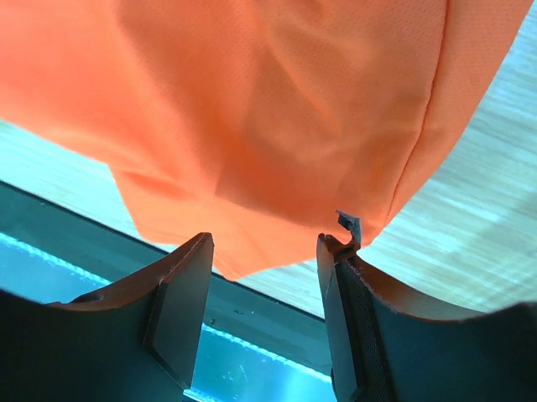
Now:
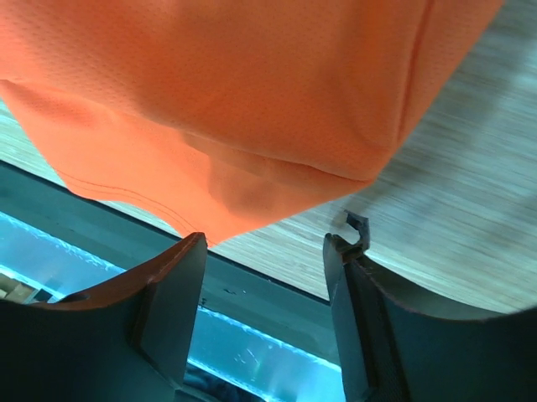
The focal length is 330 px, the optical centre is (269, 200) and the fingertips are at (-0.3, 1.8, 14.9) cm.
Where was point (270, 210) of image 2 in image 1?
[295, 253]
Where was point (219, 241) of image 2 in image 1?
[246, 274]
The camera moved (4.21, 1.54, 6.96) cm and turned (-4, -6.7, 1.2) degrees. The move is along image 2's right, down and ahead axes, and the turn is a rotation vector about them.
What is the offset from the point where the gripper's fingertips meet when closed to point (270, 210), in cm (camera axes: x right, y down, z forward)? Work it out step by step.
Match in image 1: (295, 253)
Lens distortion: small
Corrected for the turn = (295, 253) rotated by (4, 6.7, -1.2) degrees = (335, 229)
Shift in x = 335 − 270 = 65 px
Pixels from centre = 335 − 269 = 66 px
Depth = (focal length × move right − pixels from centre × move ahead) ÷ shift = (330 × 4.21 − 66 × 6.96) ÷ 65 = (1389.3 − 459.36) ÷ 65 = 929.94 ÷ 65 = 14.3 cm
Right of the camera = (x − centre x) × depth ÷ focal length = (270 − 269) × 14.3 ÷ 330 = 0.0 cm
Down from the camera = (y − centre y) × depth ÷ focal length = (210 − 200) × 14.3 ÷ 330 = 0.4 cm
Offset = (right, down, depth) − fingertips = (0.0, 0.4, 14.3) − (-0.3, 1.8, 14.9) = (0.3, -1.4, -0.6) cm
Would closing now pinch that exact spot? maybe
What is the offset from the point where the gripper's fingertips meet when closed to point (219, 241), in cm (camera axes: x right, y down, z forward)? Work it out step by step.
Match in image 1: (246, 274)
Lens distortion: small
Corrected for the turn = (246, 274) rotated by (4, 6.7, -1.2) degrees = (286, 250)
Shift in x = 286 − 219 = 67 px
Pixels from centre = 286 − 269 = 17 px
Depth = (focal length × move right − pixels from centre × move ahead) ÷ shift = (330 × 4.21 − 17 × 6.96) ÷ 67 = (1389.3 − 118.32) ÷ 67 = 1270.98 ÷ 67 = 19.0 cm
Right of the camera = (x − centre x) × depth ÷ focal length = (219 − 269) × 19.0 ÷ 330 = -2.9 cm
Down from the camera = (y − centre y) × depth ÷ focal length = (241 − 200) × 19.0 ÷ 330 = 2.4 cm
Offset = (right, down, depth) − fingertips = (-2.9, 2.4, 19.0) − (-0.3, 1.8, 14.9) = (-2.6, 0.6, 4.1) cm
Would closing now pinch that exact spot? no
